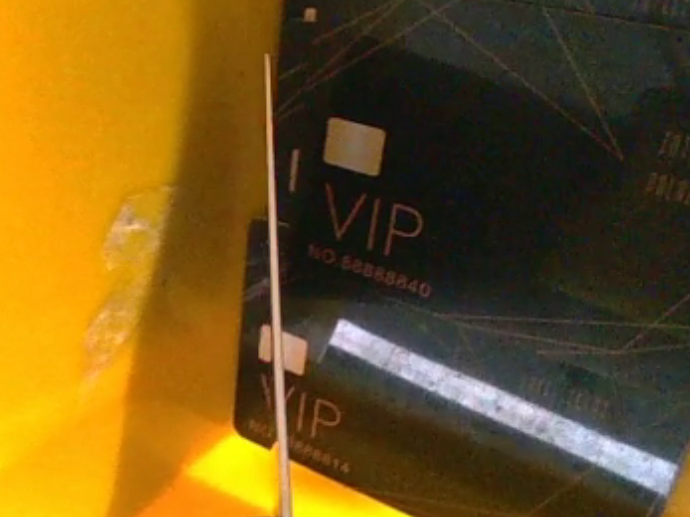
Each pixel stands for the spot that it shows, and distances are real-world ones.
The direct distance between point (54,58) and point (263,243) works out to 6.6 centimetres.
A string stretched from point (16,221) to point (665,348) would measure 9.8 centimetres.
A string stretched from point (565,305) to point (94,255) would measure 7.6 centimetres.
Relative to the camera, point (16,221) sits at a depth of 10.0 centimetres.
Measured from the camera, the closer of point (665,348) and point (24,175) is point (24,175).
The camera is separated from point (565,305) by 13.1 centimetres.
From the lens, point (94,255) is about 11.6 centimetres away.
